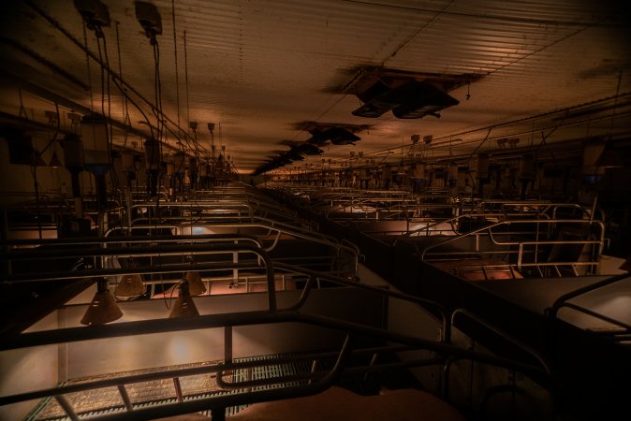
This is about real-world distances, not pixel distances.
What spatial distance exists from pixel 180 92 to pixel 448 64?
318 centimetres

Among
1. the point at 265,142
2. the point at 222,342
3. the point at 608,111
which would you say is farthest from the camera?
the point at 265,142

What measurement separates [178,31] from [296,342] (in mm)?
3275

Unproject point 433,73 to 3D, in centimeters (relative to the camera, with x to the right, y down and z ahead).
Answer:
(122, -141, 297)

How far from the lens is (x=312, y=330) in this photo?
3473mm

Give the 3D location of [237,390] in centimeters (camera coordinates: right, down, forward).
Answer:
(-78, 180, 289)

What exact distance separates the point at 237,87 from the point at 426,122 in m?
3.49

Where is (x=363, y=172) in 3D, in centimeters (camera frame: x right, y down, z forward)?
(217, -171, 1302)

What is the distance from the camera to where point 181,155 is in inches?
216

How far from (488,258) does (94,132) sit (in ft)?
19.1

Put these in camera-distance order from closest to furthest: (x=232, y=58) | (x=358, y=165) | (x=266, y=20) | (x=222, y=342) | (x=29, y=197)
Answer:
(x=266, y=20) → (x=232, y=58) → (x=222, y=342) → (x=29, y=197) → (x=358, y=165)

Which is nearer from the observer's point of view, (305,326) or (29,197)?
(305,326)

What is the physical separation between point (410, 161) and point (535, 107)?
285 inches

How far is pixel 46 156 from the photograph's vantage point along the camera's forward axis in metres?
9.30

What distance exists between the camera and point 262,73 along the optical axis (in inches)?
119

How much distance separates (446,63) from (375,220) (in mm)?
3716

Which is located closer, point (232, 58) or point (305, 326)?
point (232, 58)

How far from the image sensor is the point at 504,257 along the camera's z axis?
5.89 metres

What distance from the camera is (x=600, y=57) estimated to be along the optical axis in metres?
2.57

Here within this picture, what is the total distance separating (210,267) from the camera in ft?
5.44

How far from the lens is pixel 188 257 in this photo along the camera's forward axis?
4.70m

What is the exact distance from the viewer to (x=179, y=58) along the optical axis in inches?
104

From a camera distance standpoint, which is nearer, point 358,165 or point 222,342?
point 222,342
